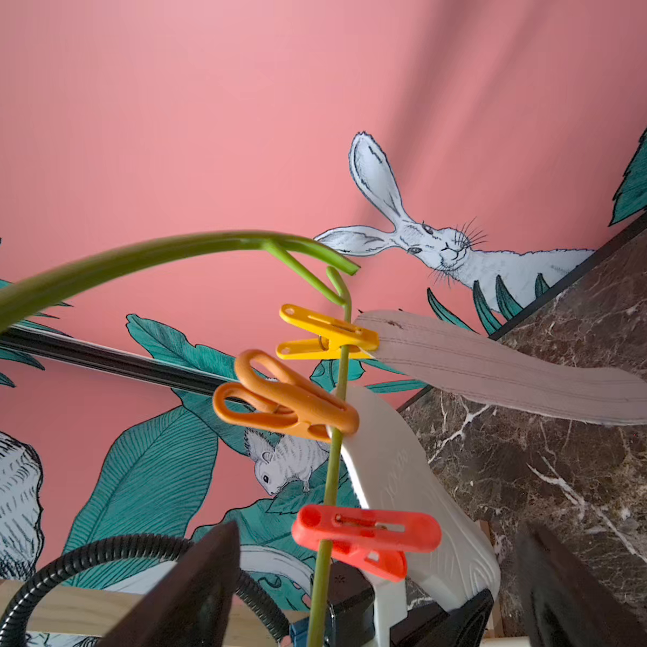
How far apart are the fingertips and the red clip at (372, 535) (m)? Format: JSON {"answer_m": 0.039}
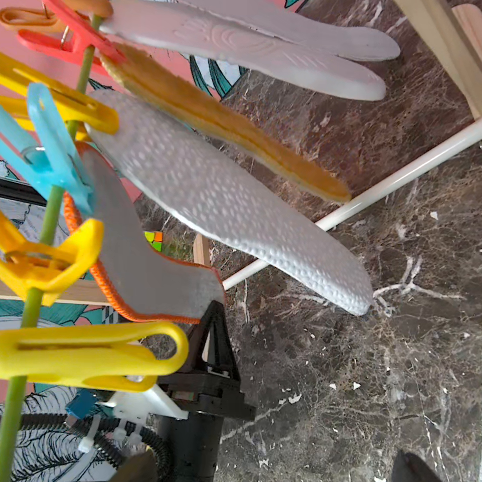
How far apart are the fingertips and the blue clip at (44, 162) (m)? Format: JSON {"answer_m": 0.139}
